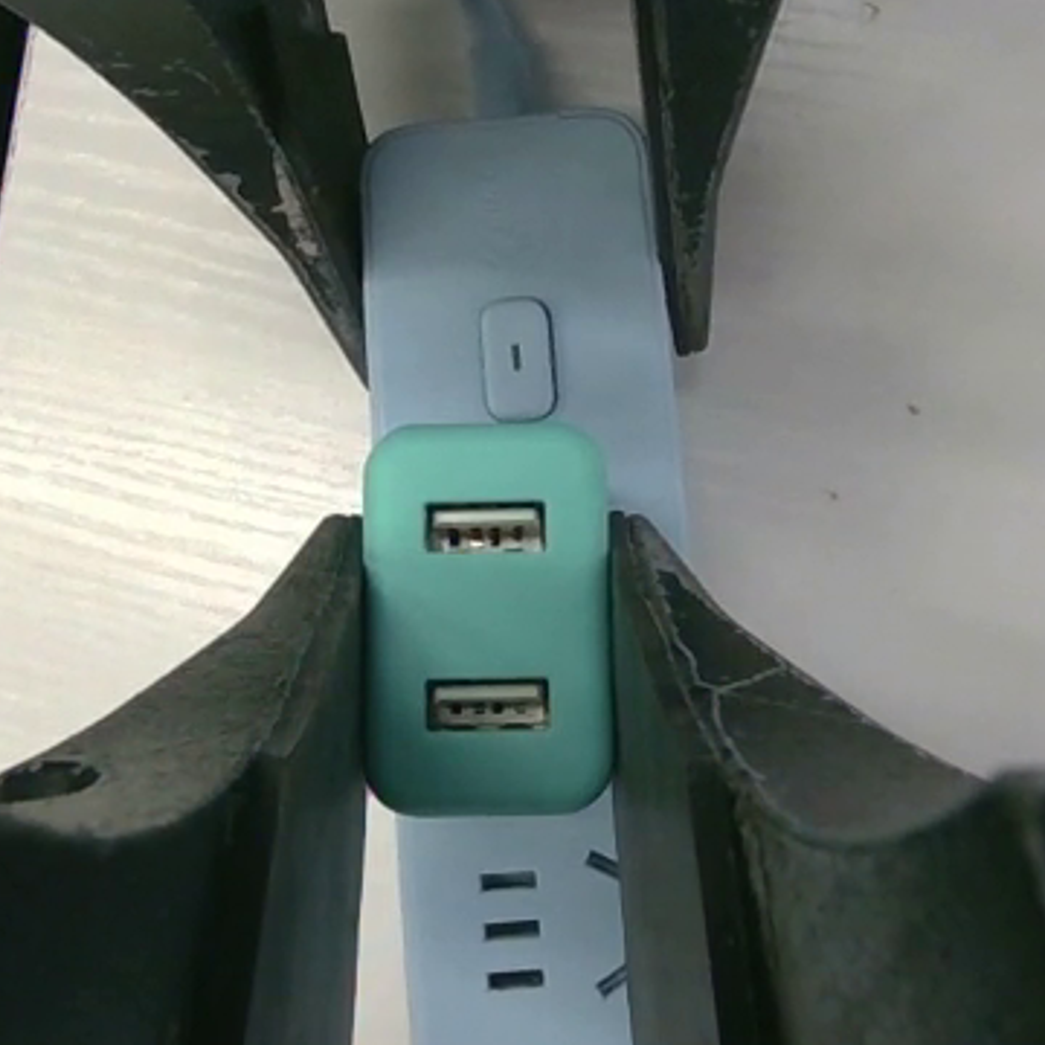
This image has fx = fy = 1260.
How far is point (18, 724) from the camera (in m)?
0.24
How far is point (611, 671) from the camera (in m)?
0.13
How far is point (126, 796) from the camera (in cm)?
6.9
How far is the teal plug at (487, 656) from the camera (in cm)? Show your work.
Real span ≈ 3.9 cm
Edge pixels: (484, 425), (490, 814)
Span in the image = √((490 − 484)² + (814 − 425)²) = 389 px
Distance = focal length × real span ÷ span in the image = 1260 × 3.9 ÷ 389 = 12.6 cm
